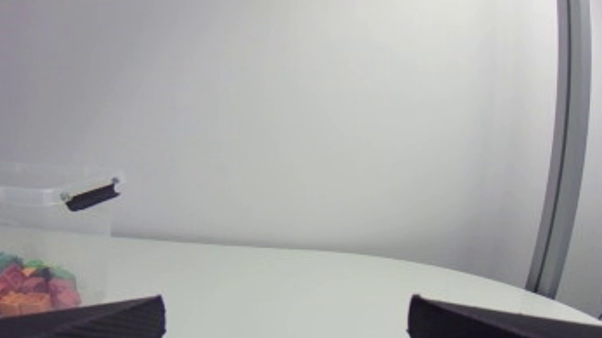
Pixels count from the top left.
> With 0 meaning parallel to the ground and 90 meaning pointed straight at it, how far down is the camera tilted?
6 degrees.
